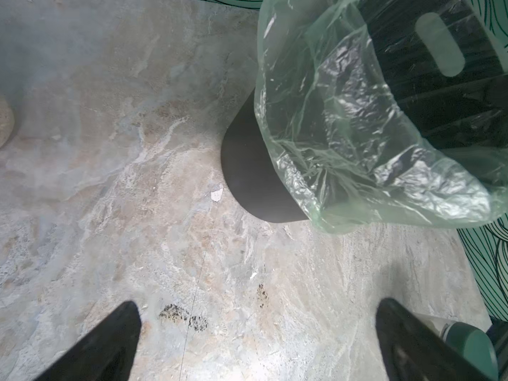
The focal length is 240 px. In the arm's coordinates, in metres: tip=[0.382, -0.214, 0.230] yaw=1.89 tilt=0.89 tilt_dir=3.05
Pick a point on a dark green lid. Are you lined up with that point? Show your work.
Dark green lid: pixel (467, 340)
Where the gripper would land if lowered vertically: (175, 275)
Error right in the image: about 0.366 m
Error up in the image: about -0.081 m
Image right, in the arm's axes = (cos(yaw), sin(yaw)) = (cos(1.89), sin(1.89)) = (-0.314, 0.949)
Image up, in the arm's axes = (-sin(yaw), cos(yaw)) = (-0.949, -0.314)
Move = error right * image right + error up * image up = 0.366 * (-0.314, 0.949) + (-0.081) * (-0.949, -0.314) = (-0.038, 0.373) m
New position = tip + move = (0.382, -0.214) + (-0.038, 0.373) = (0.344, 0.159) m
Length of the move = sqrt((-0.038)^2 + 0.373^2) = 0.375 m
Lined up (within 0.02 m)? 0.375 >= 0.02, so no
